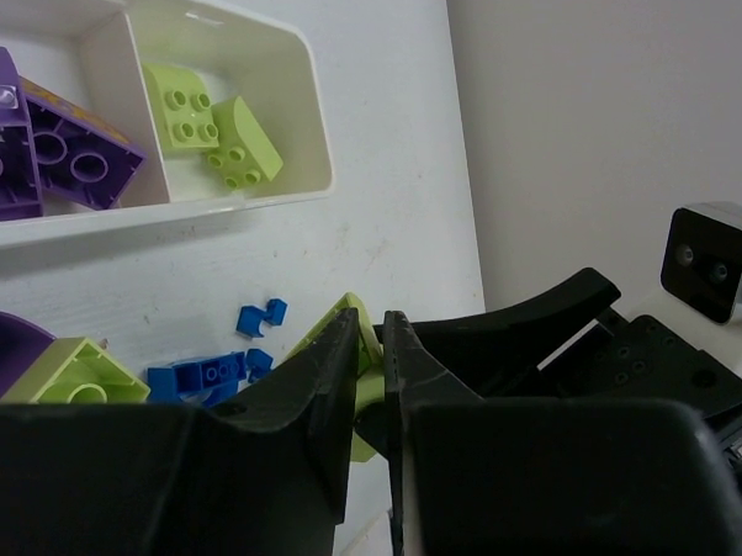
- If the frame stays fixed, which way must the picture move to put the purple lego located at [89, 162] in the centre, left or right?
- Right.
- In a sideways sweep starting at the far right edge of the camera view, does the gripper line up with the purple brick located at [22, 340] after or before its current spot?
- After.
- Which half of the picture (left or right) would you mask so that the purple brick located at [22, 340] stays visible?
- Right.
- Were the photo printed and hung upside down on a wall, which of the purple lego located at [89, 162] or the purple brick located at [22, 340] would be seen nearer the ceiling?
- The purple brick.
